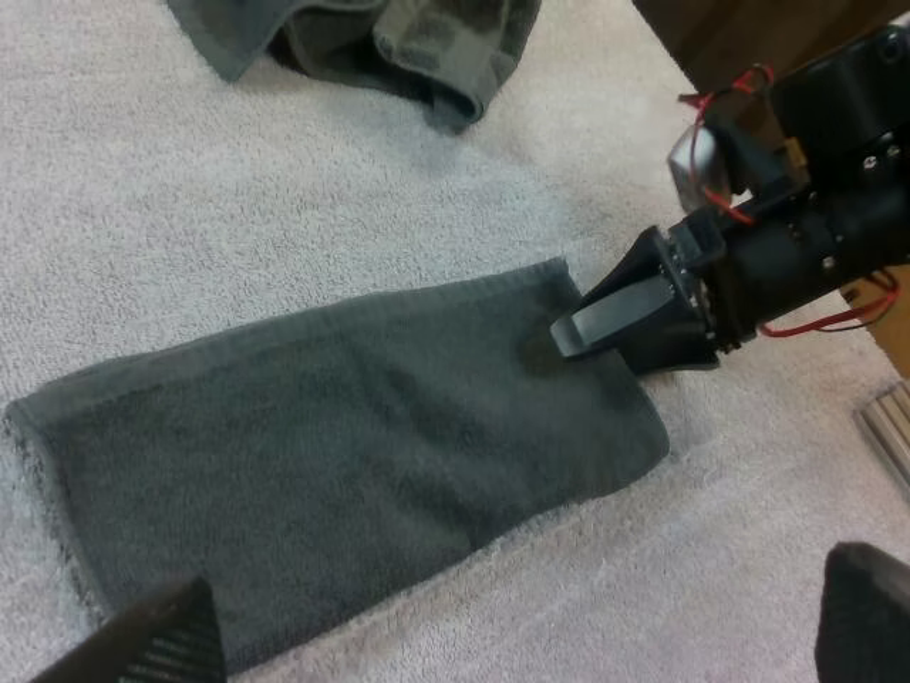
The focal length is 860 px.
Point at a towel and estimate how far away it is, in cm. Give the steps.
Position in the image: (317, 458)
Edge pixels: (284, 317), (410, 585)
Apparent size = sqrt((410 - 284)^2 + (585 - 317)^2) = 296 px
Real size: about 13.3 cm
Distance from the camera = focal length * real size / apparent size = 860 * 13.3 / 296 = 38.6 cm
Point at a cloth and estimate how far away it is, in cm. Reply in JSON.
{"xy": [447, 53], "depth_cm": 54.1}
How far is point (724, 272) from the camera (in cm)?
40.8
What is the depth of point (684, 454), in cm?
49.0
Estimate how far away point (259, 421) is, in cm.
37.0
